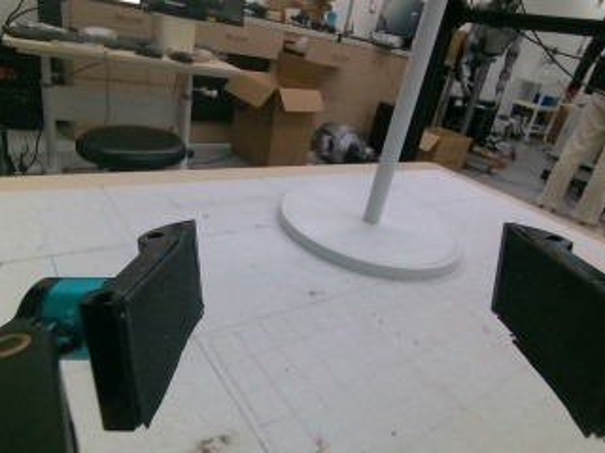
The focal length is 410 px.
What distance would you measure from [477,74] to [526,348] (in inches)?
152.20

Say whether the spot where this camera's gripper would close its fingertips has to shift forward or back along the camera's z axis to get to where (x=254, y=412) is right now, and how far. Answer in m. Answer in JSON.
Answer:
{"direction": "forward", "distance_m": 0.112}

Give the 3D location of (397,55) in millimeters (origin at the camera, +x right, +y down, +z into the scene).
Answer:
(792, -1419, 3380)

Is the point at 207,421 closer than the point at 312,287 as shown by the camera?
Yes

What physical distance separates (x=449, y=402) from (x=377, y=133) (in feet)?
11.012

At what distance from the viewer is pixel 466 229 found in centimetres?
53.0

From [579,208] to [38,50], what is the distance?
9.405 ft

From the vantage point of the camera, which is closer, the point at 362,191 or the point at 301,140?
the point at 362,191

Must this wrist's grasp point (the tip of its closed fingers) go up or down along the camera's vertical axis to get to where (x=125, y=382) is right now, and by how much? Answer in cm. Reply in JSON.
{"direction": "down", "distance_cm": 1.7}

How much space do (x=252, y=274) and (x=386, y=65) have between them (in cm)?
338.6

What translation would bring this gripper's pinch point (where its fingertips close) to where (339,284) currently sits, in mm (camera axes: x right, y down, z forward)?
(21, 43, 244)

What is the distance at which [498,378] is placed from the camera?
0.284 metres

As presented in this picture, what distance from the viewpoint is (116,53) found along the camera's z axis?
1.452m

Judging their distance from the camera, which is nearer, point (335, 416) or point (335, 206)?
point (335, 416)

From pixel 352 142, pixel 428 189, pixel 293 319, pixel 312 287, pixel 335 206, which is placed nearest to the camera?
pixel 293 319

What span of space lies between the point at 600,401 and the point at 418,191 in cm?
59.8

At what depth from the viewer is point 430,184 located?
2.268ft

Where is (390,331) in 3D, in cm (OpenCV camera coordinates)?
(6.7, 8.0, 31.0)

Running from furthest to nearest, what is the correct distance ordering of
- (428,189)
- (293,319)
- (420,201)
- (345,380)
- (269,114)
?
(269,114), (428,189), (420,201), (293,319), (345,380)

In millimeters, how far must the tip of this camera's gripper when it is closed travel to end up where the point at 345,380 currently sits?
171

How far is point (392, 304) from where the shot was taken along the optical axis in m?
0.344

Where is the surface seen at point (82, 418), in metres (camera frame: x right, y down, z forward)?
(-0.110, 0.096, 0.206)

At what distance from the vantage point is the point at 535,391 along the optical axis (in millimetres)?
278

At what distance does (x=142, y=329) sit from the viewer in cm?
6.8

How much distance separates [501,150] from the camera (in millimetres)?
4066

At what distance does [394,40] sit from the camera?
332.8 centimetres

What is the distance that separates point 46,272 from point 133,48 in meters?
1.506
